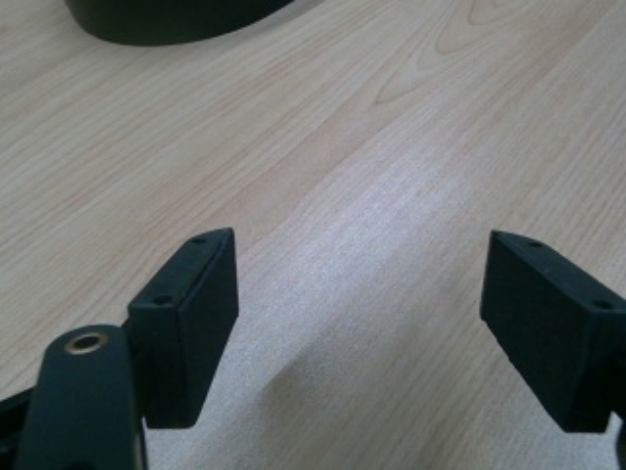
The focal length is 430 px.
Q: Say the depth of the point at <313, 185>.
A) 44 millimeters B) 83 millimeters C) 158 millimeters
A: C) 158 millimeters
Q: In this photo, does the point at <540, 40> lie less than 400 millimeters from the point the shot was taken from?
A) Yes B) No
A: A) Yes
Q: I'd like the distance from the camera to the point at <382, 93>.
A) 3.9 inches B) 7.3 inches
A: B) 7.3 inches
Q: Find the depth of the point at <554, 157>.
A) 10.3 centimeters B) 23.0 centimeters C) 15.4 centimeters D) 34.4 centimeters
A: C) 15.4 centimeters
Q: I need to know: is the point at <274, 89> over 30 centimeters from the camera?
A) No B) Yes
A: A) No
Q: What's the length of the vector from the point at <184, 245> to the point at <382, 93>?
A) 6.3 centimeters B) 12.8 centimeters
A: B) 12.8 centimeters
